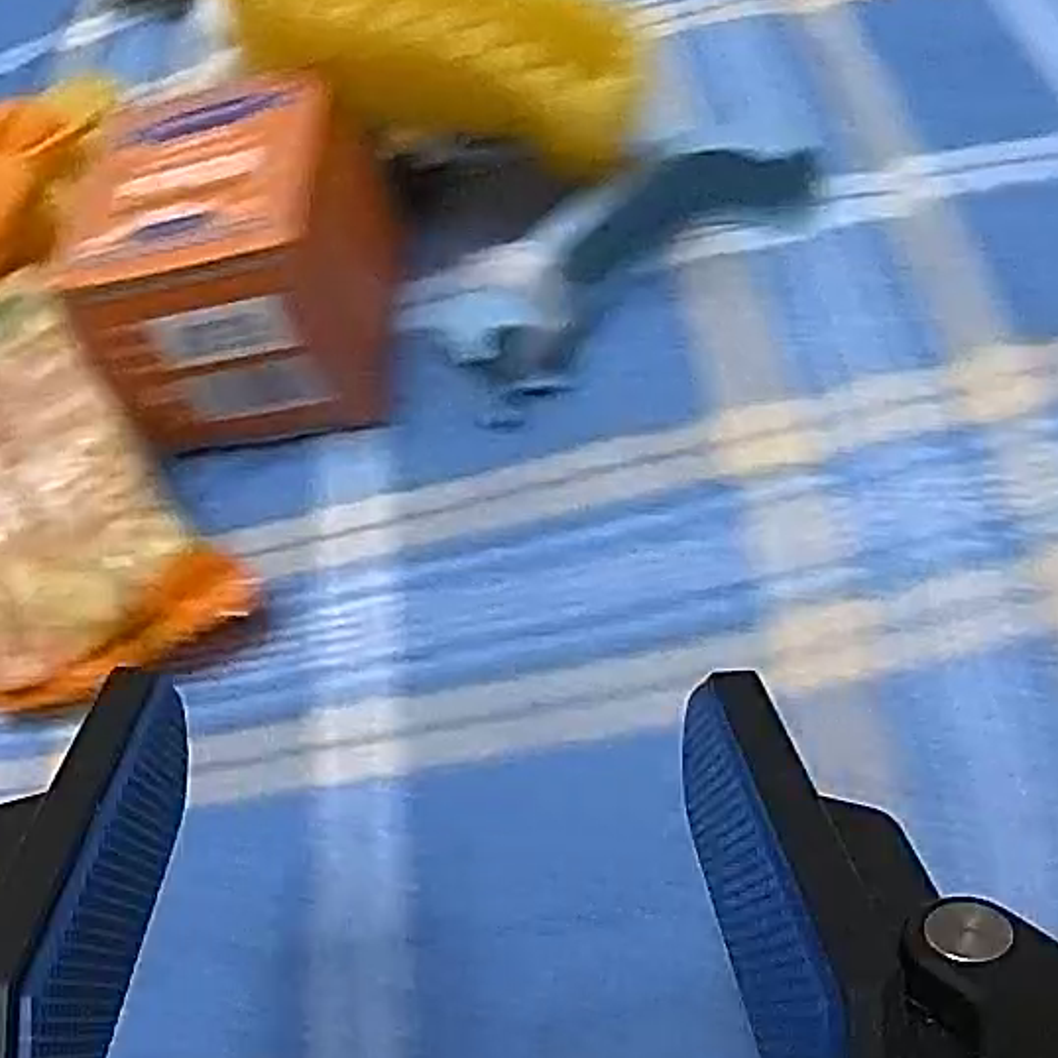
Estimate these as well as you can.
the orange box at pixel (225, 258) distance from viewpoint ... 175 mm.
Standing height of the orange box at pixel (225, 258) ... 46 mm.
